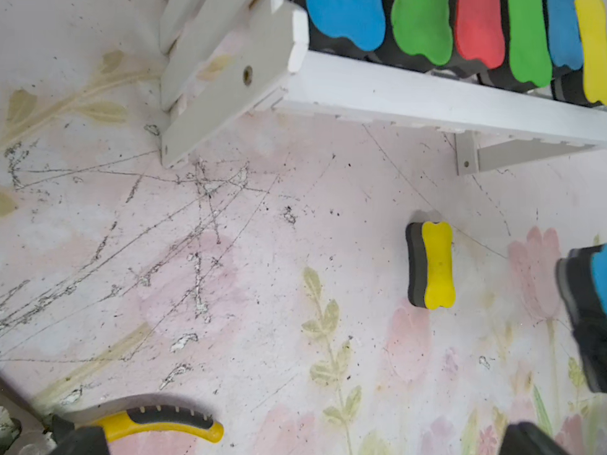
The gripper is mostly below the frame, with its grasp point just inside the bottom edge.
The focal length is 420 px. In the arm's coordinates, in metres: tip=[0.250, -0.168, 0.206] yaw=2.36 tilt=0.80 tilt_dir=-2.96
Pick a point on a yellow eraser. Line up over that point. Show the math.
Yellow eraser: at (436, 267)
Where the gripper would land: (149, 348)
Error right in the image ≈ 0.230 m
Error up in the image ≈ 0.049 m
Image right, in the arm's axes = (cos(yaw), sin(yaw)) = (cos(2.36), sin(2.36)) = (-0.710, 0.704)
Image up, in the arm's axes = (-sin(yaw), cos(yaw)) = (-0.704, -0.710)
Move = error right × image right + error up × image up = 0.230 × (-0.710, 0.704) + 0.049 × (-0.704, -0.710) = (-0.198, 0.127) m
Target = tip + move = (0.250, -0.168) + (-0.198, 0.127) = (0.052, -0.041) m
Distance to move = √((-0.198)² + 0.127²) = 0.235 m
Lined up before moving (within 0.02 m)? 0.235 ≥ 0.02, so no
